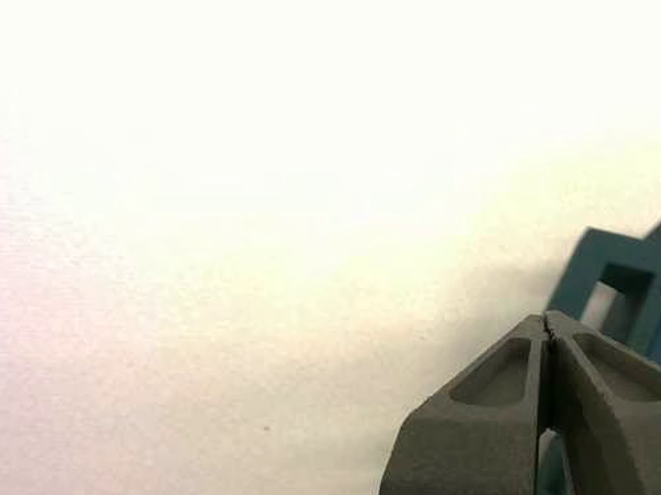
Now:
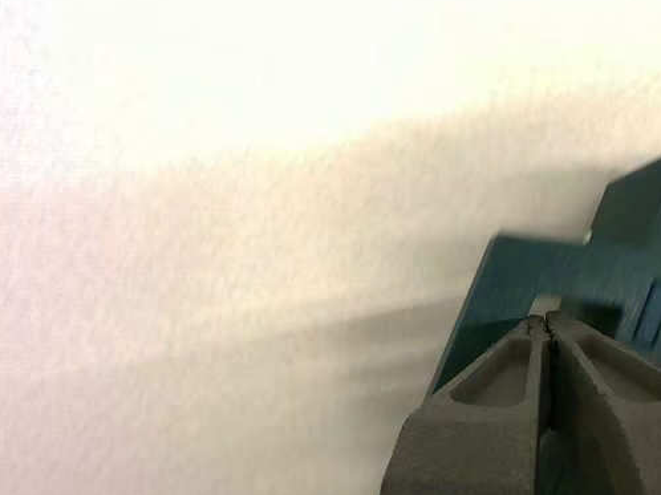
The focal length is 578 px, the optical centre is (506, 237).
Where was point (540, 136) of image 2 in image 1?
[594, 212]
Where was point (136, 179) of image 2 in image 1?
[338, 213]
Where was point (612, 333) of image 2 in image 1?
[648, 287]
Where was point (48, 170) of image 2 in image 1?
[286, 202]
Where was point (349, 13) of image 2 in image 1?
[480, 130]
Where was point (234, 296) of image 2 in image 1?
[391, 292]
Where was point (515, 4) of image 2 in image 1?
[581, 134]
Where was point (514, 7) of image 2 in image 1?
[580, 135]
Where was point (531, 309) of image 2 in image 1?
[603, 271]
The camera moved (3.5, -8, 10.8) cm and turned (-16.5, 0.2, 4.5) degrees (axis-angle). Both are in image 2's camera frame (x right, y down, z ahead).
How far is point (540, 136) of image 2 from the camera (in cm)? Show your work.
Same point in image 1: (594, 212)
Lens distortion: small
Without the rotation = (594, 212) rotated by (16.5, -0.2, -4.5) degrees = (588, 31)
Shift in y = 31 − 136 = -105 px
Pixels from centre = 31 − 237 = -206 px
Depth = (focal length × move down − pixels from centre × move ahead) ÷ shift = (578 × (-8) − (-206) × 10.8) ÷ (-105) = (-4624 − (-2224.8)) ÷ (-105) = -2399.2 ÷ (-105) = 22.8 cm
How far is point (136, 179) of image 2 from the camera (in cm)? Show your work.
Same point in image 1: (338, 213)
Lens distortion: small
Without the rotation = (338, 213) rotated by (16.5, -0.2, -4.5) degrees = (319, 54)
Shift in x = 319 − 136 = 183 px
Pixels from centre = 319 − 506 = -187 px
Depth = (focal length × move right − pixels from centre × move ahead) ÷ shift = (578 × 3.5 − (-187) × 10.8) ÷ 183 = (2023 − (-2019.6)) ÷ 183 = 4042.6 ÷ 183 = 22.1 cm
